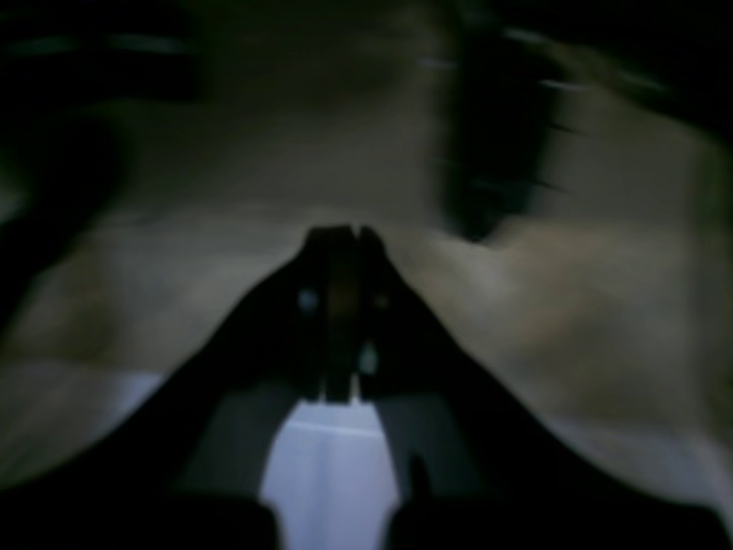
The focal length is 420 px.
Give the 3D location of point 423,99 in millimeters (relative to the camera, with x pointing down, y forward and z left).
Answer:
(-245, 591, -78)

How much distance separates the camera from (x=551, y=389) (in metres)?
1.03

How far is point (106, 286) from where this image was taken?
0.87 metres

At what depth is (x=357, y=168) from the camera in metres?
0.66

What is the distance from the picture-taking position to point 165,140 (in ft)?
2.10

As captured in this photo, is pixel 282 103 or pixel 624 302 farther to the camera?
pixel 624 302

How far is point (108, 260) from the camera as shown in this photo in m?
0.82

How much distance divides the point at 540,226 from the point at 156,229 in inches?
27.44

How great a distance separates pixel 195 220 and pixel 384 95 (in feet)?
1.31

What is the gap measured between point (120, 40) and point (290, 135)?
248mm

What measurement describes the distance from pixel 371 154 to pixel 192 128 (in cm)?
28.0

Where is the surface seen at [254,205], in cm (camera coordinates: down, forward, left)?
(-12.1, 71.5, 19.7)

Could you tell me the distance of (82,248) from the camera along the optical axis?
80.1 centimetres

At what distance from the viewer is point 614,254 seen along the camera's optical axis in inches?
30.41

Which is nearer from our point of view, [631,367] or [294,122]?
[294,122]

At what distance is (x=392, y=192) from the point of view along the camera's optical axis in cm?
68.6

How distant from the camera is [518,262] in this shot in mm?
792

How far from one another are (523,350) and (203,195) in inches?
29.26

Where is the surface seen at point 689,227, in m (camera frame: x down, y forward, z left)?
(-0.079, 0.730, -0.535)

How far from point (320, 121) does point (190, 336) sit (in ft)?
2.08

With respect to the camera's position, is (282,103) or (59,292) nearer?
(282,103)
